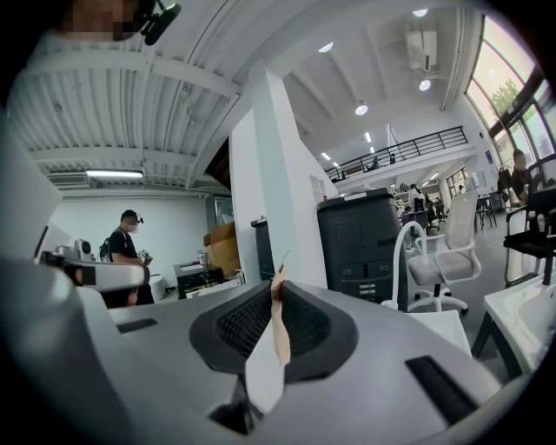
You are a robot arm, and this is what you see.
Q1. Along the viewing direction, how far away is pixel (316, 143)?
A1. Its depth is about 5.67 metres.

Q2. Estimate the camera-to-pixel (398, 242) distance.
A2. Depth: 0.29 metres.

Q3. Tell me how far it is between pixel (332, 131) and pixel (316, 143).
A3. Somewhere around 0.93 metres.

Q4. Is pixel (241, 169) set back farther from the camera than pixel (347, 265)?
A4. Yes

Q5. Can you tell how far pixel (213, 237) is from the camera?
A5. Maybe 1.43 metres.

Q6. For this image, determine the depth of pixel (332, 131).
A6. That's 5.12 metres.

